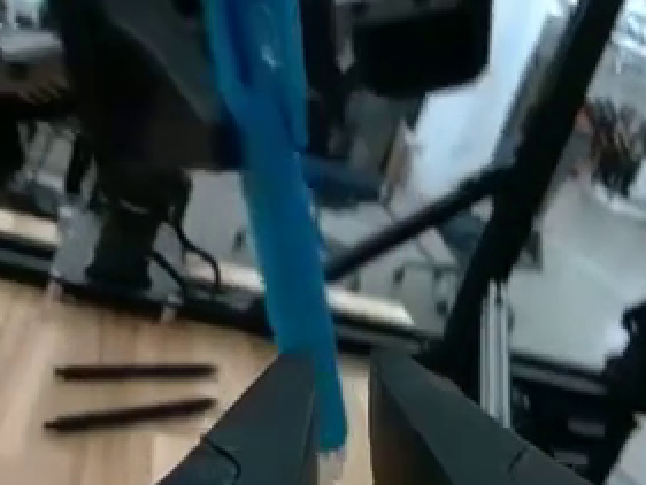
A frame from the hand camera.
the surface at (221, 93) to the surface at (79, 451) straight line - 395 millimeters
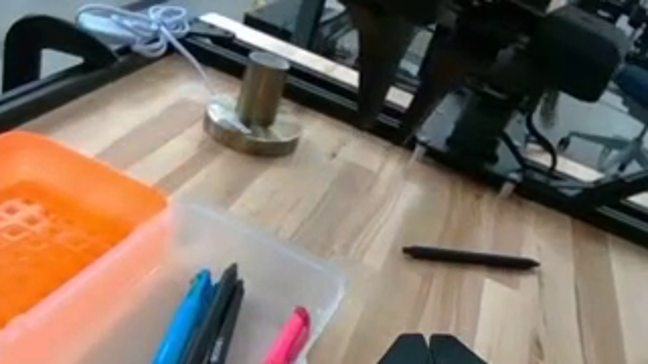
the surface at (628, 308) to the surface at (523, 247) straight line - 114 millimeters
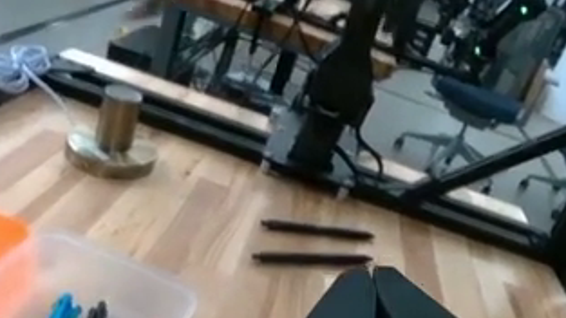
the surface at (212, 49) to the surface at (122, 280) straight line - 2292 millimeters
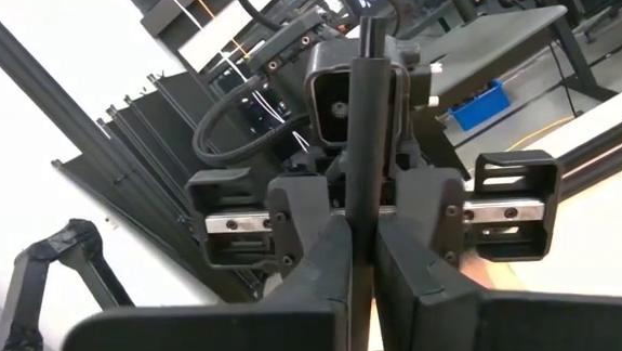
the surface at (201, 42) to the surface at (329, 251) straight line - 3530 millimeters
